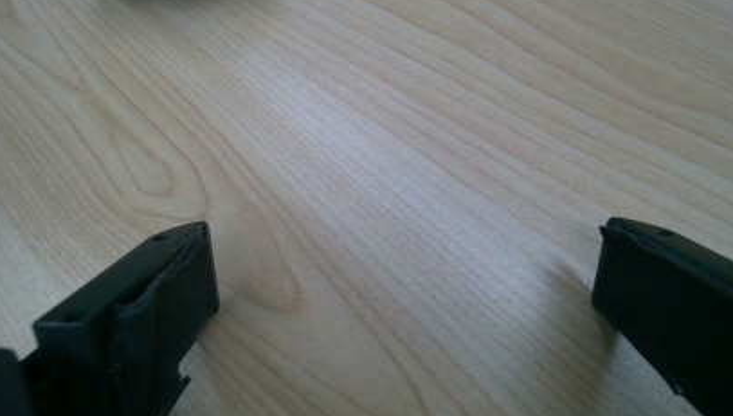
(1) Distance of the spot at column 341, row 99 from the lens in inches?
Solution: 5.0 inches
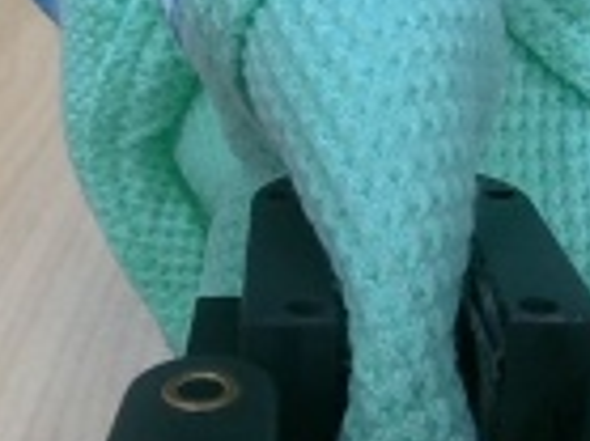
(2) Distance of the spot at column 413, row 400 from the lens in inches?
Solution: 3.1 inches
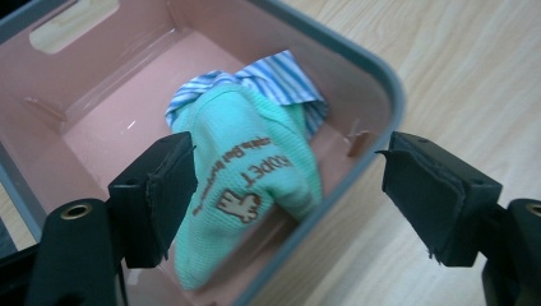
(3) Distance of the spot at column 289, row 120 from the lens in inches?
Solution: 8.1 inches
